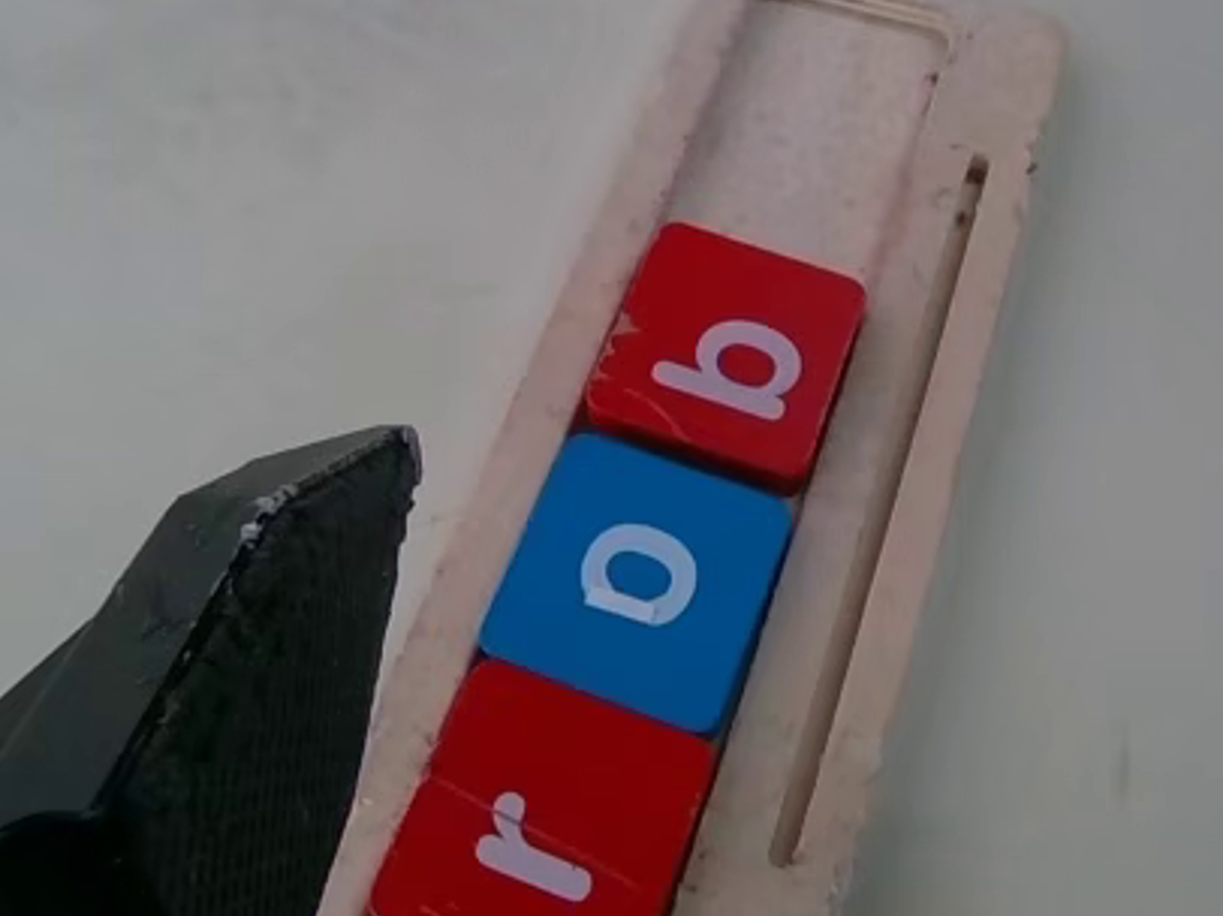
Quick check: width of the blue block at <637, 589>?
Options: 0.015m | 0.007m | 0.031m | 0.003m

0.031m

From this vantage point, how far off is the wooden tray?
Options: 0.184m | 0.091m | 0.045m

0.184m

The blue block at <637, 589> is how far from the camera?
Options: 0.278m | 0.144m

0.144m

